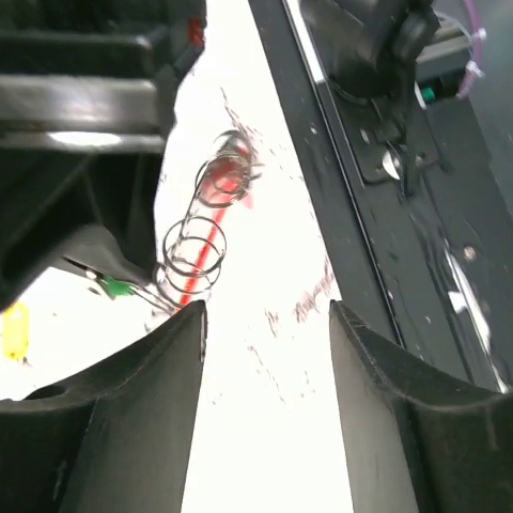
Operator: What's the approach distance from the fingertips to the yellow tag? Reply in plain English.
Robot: Something like 11.6 centimeters.
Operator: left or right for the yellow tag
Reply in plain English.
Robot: left
